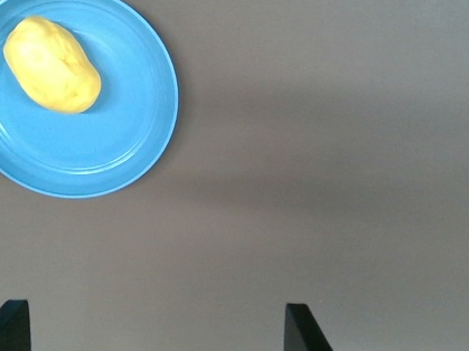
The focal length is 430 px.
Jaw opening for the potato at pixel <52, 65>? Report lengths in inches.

Around 2.4 in, I'd say.

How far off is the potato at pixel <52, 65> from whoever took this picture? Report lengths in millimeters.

359 mm from the camera.

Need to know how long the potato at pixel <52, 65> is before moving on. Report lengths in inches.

Somewhere around 3.5 in.

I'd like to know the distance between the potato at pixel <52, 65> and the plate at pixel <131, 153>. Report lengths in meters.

Around 0.116 m, point to point.

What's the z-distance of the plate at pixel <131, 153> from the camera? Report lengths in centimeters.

Looks like 43.0 cm.

